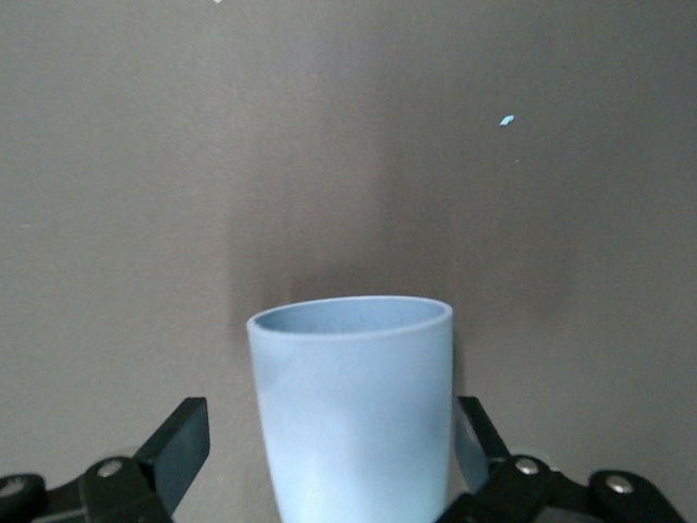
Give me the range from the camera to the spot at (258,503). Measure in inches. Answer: 8 in
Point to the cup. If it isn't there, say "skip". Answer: (354,409)
